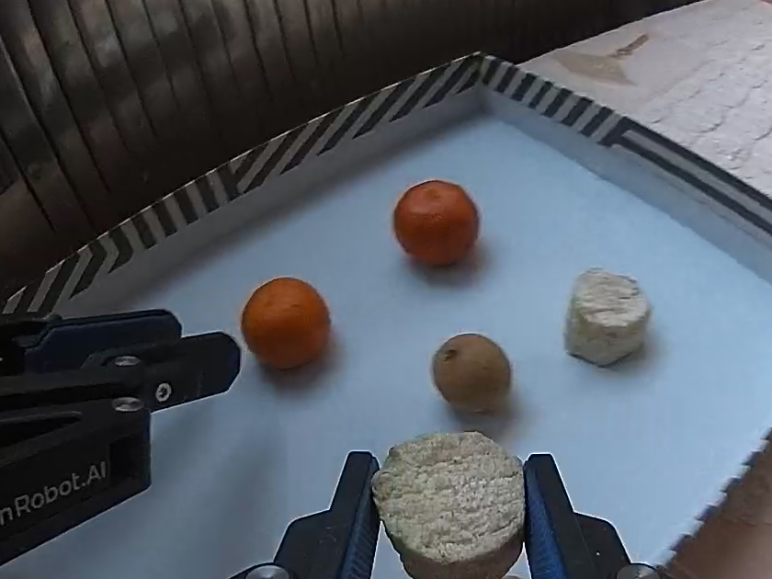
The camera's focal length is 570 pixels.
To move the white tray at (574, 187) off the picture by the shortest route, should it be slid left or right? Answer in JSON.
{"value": "right"}
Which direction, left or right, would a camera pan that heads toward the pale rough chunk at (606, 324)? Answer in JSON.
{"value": "right"}
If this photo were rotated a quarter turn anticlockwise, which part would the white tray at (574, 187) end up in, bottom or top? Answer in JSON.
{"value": "top"}
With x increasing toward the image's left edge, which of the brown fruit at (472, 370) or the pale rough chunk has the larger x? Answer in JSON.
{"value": "the brown fruit"}
